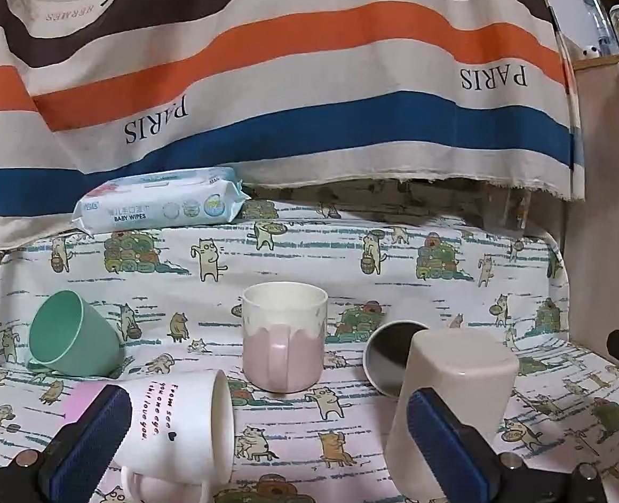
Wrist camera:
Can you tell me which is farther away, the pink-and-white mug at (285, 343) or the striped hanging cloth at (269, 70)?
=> The striped hanging cloth.
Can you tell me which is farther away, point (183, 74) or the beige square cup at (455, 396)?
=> Point (183, 74).
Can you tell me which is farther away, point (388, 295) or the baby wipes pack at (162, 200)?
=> Point (388, 295).
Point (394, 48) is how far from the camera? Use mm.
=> 354 mm.
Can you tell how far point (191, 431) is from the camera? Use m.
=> 0.151 m.
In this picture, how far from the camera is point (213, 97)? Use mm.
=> 402 mm.
